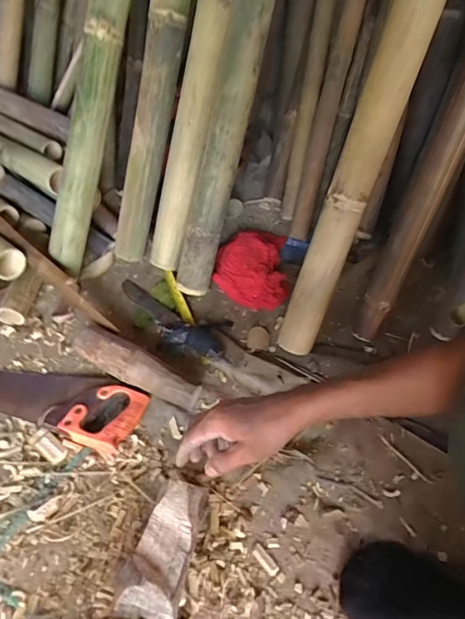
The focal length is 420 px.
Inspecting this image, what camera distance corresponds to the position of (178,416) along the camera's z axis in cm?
71.9

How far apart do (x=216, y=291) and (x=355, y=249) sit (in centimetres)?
38.3

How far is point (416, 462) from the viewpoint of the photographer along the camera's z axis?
68.6cm

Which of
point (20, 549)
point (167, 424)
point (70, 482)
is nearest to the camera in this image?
point (20, 549)

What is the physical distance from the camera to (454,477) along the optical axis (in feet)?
2.180

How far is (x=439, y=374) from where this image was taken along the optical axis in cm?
44.4

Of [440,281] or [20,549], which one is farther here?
[440,281]

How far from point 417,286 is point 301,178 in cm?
43.5

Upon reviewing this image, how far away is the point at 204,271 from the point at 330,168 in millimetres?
457

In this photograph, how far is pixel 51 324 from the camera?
2.777 ft

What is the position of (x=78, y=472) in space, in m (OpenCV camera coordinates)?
(-0.240, 0.254, 0.649)

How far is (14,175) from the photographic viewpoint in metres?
1.006

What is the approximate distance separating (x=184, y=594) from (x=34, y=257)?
0.663 meters

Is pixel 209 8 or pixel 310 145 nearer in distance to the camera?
pixel 209 8

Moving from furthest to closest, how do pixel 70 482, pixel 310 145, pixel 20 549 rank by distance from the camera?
pixel 310 145 > pixel 70 482 > pixel 20 549

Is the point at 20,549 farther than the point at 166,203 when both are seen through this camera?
No

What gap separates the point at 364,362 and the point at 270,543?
1.259 feet

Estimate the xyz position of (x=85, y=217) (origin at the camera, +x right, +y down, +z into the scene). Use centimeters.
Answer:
(-30.9, -19.4, 87.8)

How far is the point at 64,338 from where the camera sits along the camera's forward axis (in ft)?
2.724

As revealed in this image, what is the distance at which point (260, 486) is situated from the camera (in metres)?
0.653

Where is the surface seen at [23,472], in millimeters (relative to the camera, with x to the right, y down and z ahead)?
(-326, 253, 648)

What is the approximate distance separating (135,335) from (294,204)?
56.7cm

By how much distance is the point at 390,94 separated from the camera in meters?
0.642
